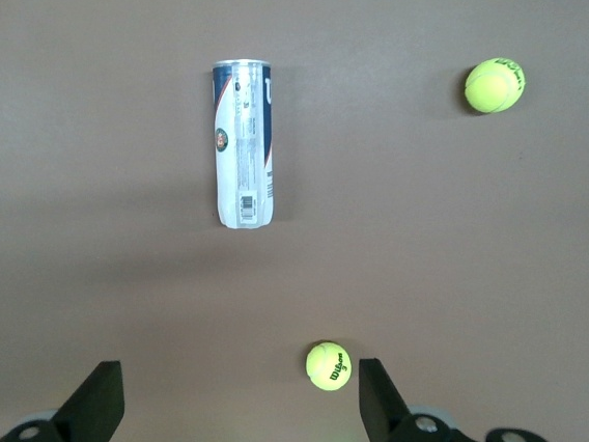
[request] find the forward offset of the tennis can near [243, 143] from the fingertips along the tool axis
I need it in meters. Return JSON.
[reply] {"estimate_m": 0.347}
